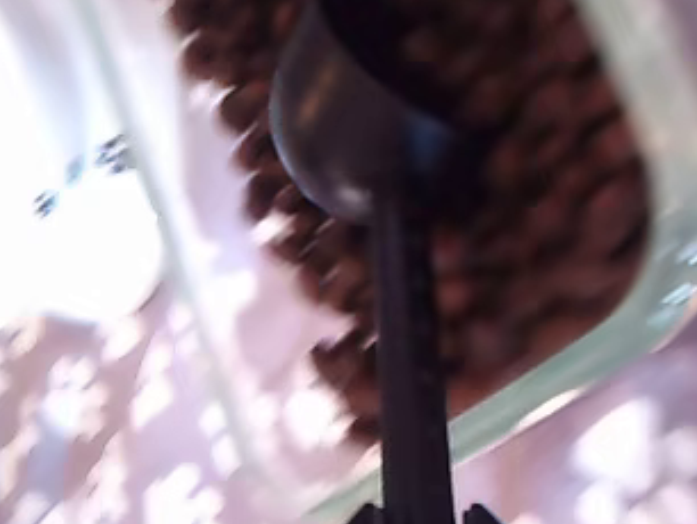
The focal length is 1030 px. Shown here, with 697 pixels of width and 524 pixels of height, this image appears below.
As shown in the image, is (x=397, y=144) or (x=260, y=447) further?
(x=260, y=447)

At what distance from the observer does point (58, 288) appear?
34.4cm

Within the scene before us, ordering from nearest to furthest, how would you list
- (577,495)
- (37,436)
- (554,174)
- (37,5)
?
(554,174)
(577,495)
(37,5)
(37,436)

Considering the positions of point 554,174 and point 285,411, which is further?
point 285,411

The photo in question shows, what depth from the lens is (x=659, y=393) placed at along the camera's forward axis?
20.6cm

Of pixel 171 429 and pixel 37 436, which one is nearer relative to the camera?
pixel 171 429

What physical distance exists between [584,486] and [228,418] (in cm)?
12.6

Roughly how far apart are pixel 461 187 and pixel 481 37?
0.03 m

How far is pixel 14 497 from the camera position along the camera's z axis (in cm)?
44.1

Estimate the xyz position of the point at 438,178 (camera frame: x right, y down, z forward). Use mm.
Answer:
(16, -14, 178)

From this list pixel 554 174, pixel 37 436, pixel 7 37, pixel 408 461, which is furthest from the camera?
pixel 37 436

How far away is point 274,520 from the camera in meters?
0.31

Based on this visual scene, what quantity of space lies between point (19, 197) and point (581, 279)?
191 millimetres

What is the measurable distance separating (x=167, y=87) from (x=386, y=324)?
0.20 meters

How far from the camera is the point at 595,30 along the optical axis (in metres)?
0.16

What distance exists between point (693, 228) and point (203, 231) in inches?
7.93

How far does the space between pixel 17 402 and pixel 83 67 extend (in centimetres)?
17.1

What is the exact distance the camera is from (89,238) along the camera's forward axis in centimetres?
33.3

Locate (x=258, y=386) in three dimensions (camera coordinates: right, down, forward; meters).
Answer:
(-0.027, 0.037, 0.309)

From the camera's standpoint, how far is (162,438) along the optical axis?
13.80 inches

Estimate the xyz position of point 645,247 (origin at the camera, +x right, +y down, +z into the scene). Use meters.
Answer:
(0.045, -0.002, 0.153)

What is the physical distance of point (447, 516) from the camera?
124mm

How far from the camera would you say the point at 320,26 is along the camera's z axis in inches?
7.12
